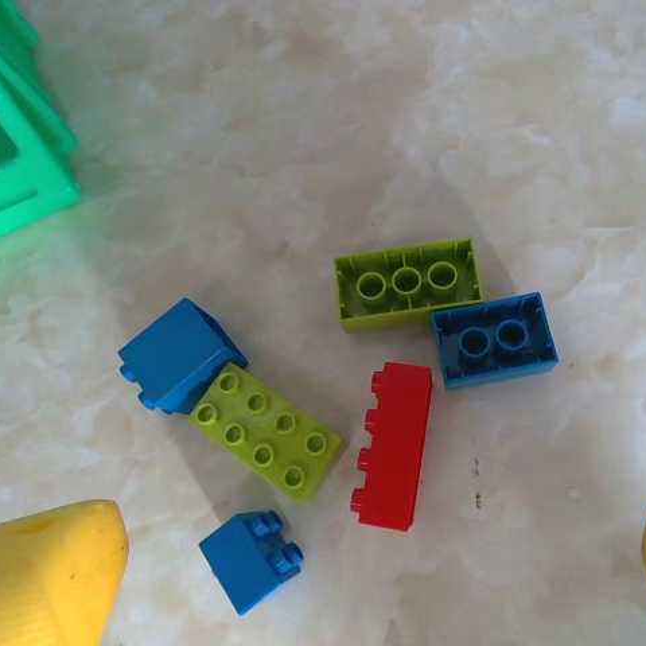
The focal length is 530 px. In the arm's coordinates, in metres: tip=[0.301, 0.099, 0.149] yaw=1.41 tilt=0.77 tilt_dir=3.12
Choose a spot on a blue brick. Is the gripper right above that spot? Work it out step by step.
Blue brick: at (252, 561)
Going straight down, the gripper lands at: (428, 510)
Error right in the image ~ -0.065 m
Error up in the image ~ -0.018 m
Image right, in the arm's axes = (cos(yaw), sin(yaw)) = (cos(1.41), sin(1.41)) = (0.160, 0.987)
Image up, in the arm's axes = (-sin(yaw), cos(yaw)) = (-0.987, 0.160)
Move = error right * image right + error up * image up = -0.065 * (0.160, 0.987) + (-0.018) * (-0.987, 0.160) = (0.007, -0.067) m
Goal = tip + move = (0.301, 0.099) + (0.007, -0.067) = (0.308, 0.032) m
Distance to move = sqrt(0.007**2 + (-0.067)**2) = 0.067 m
Lined up (within 0.02 m)? 0.067 >= 0.02, so no
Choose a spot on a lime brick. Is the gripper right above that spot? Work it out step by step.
Lime brick: at (264, 429)
Going straight down, the gripper lands at: (428, 510)
Error right in the image ~ -0.067 m
Error up in the image ~ 0.034 m
Image right, in the arm's axes = (cos(yaw), sin(yaw)) = (cos(1.41), sin(1.41)) = (0.160, 0.987)
Image up, in the arm's axes = (-sin(yaw), cos(yaw)) = (-0.987, 0.160)
Move = error right * image right + error up * image up = -0.067 * (0.160, 0.987) + 0.034 * (-0.987, 0.160) = (-0.044, -0.061) m
Goal = tip + move = (0.301, 0.099) + (-0.044, -0.061) = (0.257, 0.038) m
Distance to move = sqrt((-0.044)**2 + (-0.061)**2) = 0.075 m
Lined up (within 0.02 m)? 0.075 >= 0.02, so no
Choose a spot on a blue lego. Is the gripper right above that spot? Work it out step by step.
Blue lego: at (181, 353)
Going straight down, the gripper lands at: (428, 510)
Error right in the image ~ -0.103 m
Error up in the image ~ 0.065 m
Image right, in the arm's axes = (cos(yaw), sin(yaw)) = (cos(1.41), sin(1.41)) = (0.160, 0.987)
Image up, in the arm's axes = (-sin(yaw), cos(yaw)) = (-0.987, 0.160)
Move = error right * image right + error up * image up = -0.103 * (0.160, 0.987) + 0.065 * (-0.987, 0.160) = (-0.081, -0.091) m
Goal = tip + move = (0.301, 0.099) + (-0.081, -0.091) = (0.220, 0.008) m
Distance to move = sqrt((-0.081)**2 + (-0.091)**2) = 0.122 m
Lined up (within 0.02 m)? 0.122 >= 0.02, so no
